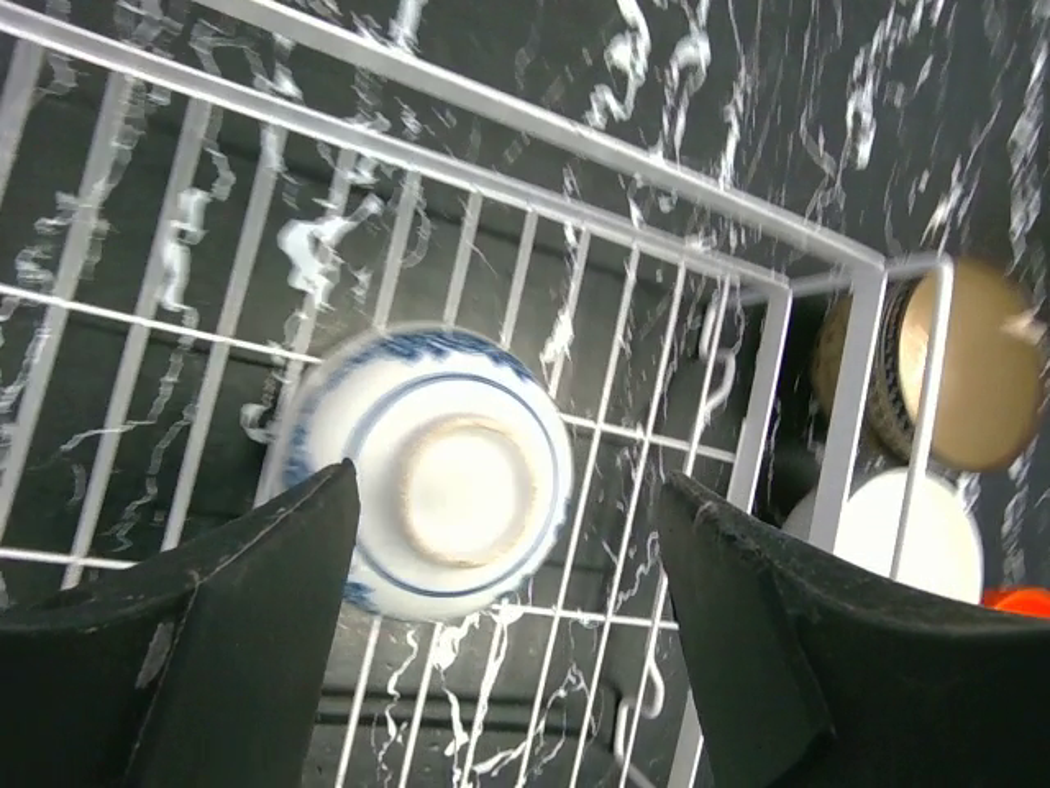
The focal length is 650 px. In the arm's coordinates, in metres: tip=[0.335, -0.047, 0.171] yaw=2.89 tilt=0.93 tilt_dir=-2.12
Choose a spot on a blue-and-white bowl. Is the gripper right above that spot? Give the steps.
Blue-and-white bowl: at (443, 476)
Where the gripper would land: (443, 460)
Gap right in the image: about 0.000 m
Gap up in the image: about -0.005 m
Image right, in the arm's axes = (cos(yaw), sin(yaw)) = (cos(2.89), sin(2.89)) = (-0.969, 0.249)
Image up, in the arm's axes = (-sin(yaw), cos(yaw)) = (-0.249, -0.969)
Move = gap right * image right + gap up * image up = 0.000 * (-0.969, 0.249) + (-0.005) * (-0.249, -0.969) = (0.001, 0.005) m
New position = tip + move = (0.335, -0.047) + (0.001, 0.005) = (0.336, -0.042) m
Length of the move = sqrt(0.001^2 + 0.005^2) = 0.005 m
Lined up (within 0.02 m)? 0.005 < 0.02, so yes
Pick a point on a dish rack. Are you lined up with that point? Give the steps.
Dish rack: at (657, 247)
Where the gripper would land: (443, 460)
Gap right in the image: about 0.115 m
Gap up in the image: about 0.090 m
Image right, in the arm's axes = (cos(yaw), sin(yaw)) = (cos(2.89), sin(2.89)) = (-0.969, 0.249)
Image up, in the arm's axes = (-sin(yaw), cos(yaw)) = (-0.249, -0.969)
Move = gap right * image right + gap up * image up = 0.115 * (-0.969, 0.249) + 0.090 * (-0.249, -0.969) = (-0.134, -0.059) m
New position = tip + move = (0.335, -0.047) + (-0.134, -0.059) = (0.201, -0.106) m
Length of the move = sqrt((-0.134)^2 + (-0.059)^2) = 0.146 m
Lined up (within 0.02 m)? 0.146 >= 0.02, so no
